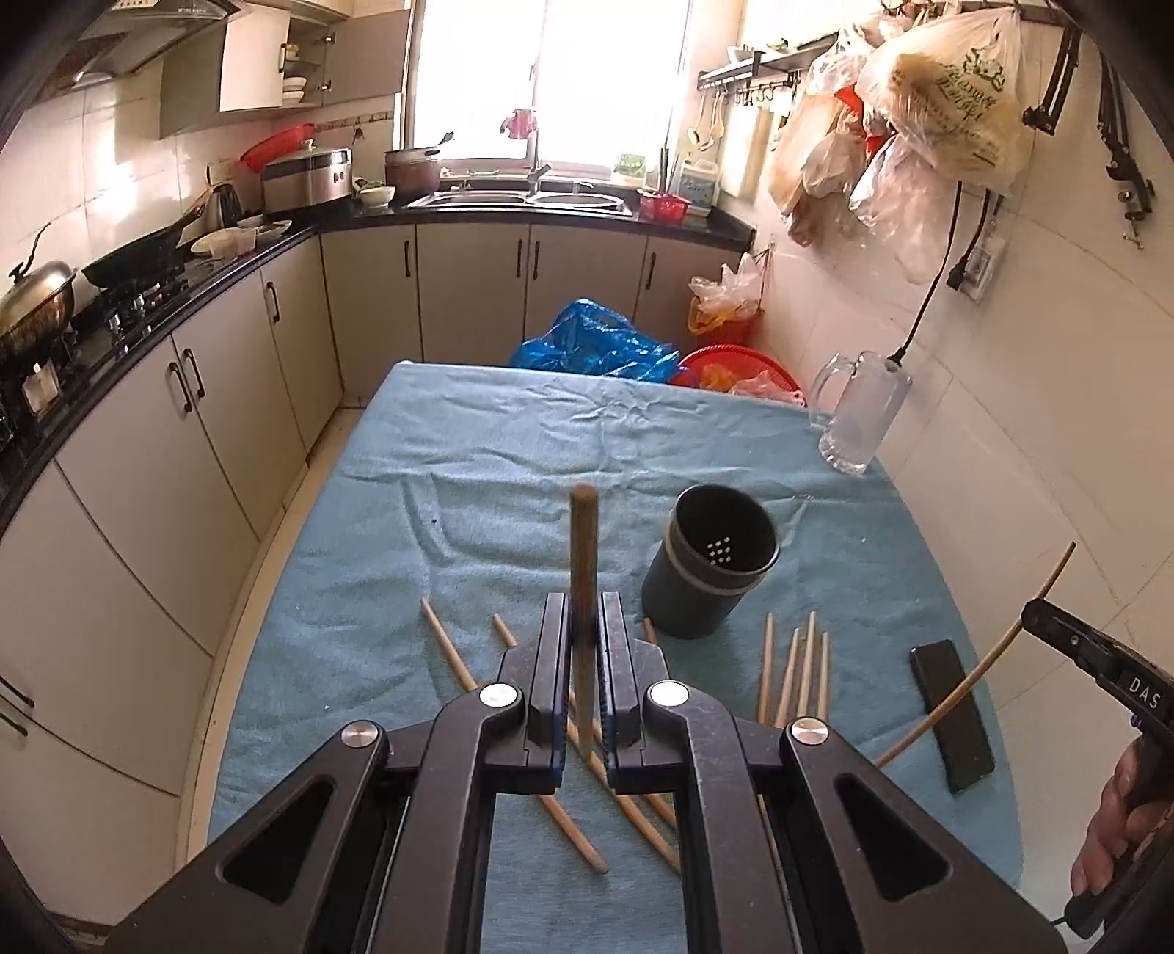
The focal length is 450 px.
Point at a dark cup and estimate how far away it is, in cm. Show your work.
Pixel: (719, 544)
Edge pixels: (682, 638), (741, 492)
Size in pixels = √((741 − 682)² + (638 − 492)²) = 157 px
Physical size ≈ 12.2 cm
Depth = focal length × physical size / size in pixels = 450 × 12.2 / 157 = 35.0 cm
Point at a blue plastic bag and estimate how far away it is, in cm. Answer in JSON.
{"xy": [588, 339], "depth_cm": 92.7}
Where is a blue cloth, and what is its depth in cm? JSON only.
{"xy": [442, 498], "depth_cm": 41.9}
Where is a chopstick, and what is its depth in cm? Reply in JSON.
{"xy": [462, 674], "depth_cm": 29.6}
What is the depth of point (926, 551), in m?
0.451
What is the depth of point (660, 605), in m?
0.336
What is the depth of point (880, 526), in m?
0.474
